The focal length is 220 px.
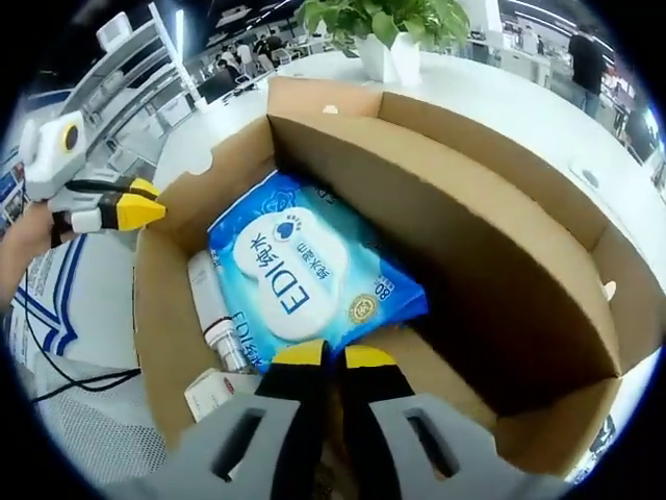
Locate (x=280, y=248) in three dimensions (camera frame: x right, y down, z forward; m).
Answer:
(-0.039, 0.002, 0.157)

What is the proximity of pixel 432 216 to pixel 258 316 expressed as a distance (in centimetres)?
12.0

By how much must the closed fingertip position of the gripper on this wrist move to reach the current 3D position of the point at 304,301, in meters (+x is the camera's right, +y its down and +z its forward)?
(-0.030, -0.021, 0.003)

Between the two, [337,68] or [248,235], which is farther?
[337,68]

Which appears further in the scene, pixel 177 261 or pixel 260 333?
pixel 177 261

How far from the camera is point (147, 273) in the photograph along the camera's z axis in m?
0.113

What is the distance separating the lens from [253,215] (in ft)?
0.594

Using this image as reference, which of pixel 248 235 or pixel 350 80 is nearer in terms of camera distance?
pixel 248 235

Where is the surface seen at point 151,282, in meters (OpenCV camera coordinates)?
(-0.127, 0.026, 0.112)

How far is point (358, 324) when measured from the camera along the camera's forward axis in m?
0.116

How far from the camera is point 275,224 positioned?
0.558ft

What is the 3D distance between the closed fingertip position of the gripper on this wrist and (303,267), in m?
0.054

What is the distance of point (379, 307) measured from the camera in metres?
0.116

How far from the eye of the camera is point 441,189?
7.4cm

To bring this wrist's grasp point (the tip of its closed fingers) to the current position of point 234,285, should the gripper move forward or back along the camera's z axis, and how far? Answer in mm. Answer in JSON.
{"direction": "forward", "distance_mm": 24}

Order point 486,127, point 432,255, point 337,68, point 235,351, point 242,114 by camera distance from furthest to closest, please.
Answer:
point 337,68 → point 242,114 → point 486,127 → point 235,351 → point 432,255

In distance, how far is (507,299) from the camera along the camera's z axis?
66 millimetres

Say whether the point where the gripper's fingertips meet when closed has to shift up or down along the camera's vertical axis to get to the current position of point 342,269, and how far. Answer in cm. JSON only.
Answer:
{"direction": "up", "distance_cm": 4.1}

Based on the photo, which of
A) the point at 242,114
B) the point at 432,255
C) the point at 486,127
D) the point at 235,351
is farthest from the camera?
the point at 242,114

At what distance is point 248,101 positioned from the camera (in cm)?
60.8

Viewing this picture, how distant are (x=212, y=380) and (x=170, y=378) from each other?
2.9cm

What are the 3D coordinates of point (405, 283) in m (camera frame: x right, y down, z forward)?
(0.039, 0.021, 0.115)

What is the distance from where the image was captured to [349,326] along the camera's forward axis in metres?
0.117

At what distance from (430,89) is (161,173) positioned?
0.735 metres

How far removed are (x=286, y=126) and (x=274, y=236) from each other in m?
0.089

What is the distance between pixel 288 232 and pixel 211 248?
0.265ft

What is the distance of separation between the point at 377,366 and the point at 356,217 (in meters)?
0.095
